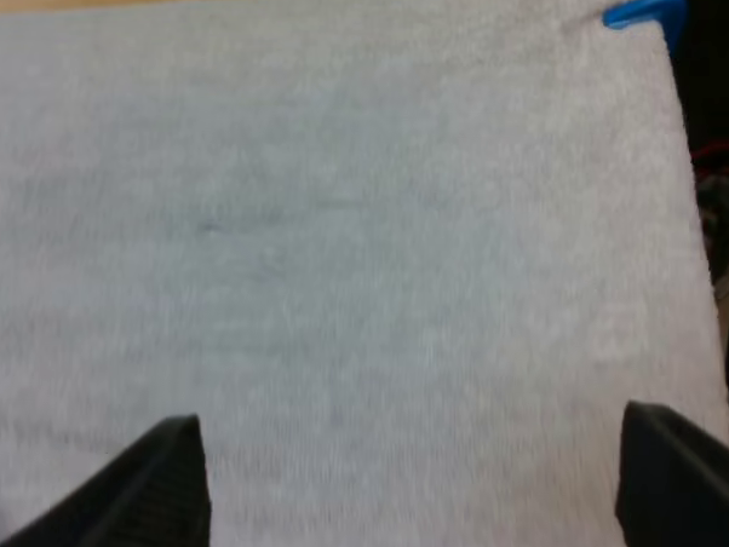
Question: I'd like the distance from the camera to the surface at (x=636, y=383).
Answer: 15.5 inches.

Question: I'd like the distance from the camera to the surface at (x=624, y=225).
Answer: 17.1 inches.

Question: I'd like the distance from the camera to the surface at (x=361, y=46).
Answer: 20.1 inches.

